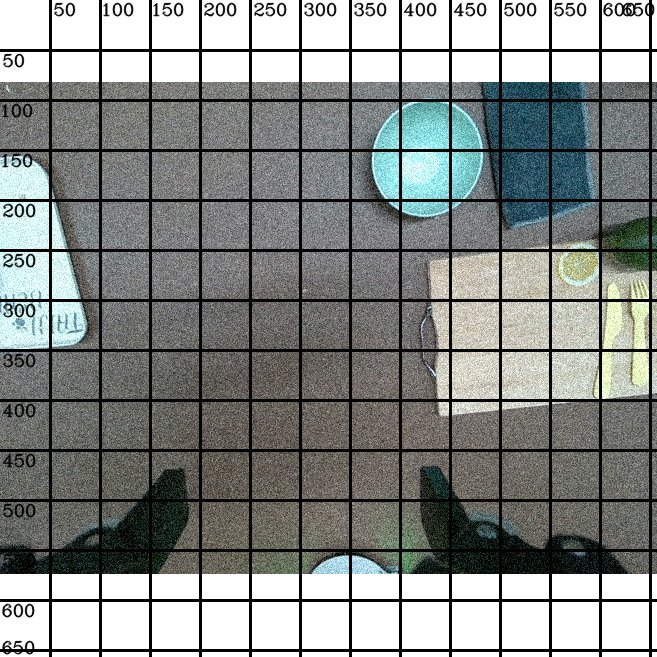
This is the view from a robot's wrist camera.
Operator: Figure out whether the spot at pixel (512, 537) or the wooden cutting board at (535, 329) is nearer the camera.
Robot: spot at pixel (512, 537)
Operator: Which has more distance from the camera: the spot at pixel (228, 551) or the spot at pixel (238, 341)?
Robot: spot at pixel (228, 551)
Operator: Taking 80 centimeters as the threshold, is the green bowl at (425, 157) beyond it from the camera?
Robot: nope
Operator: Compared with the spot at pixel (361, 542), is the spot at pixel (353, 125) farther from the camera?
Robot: nope
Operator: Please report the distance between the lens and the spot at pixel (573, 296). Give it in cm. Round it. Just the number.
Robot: 55
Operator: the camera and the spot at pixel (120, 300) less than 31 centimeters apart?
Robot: nope
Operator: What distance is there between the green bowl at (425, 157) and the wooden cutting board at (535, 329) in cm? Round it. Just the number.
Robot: 29
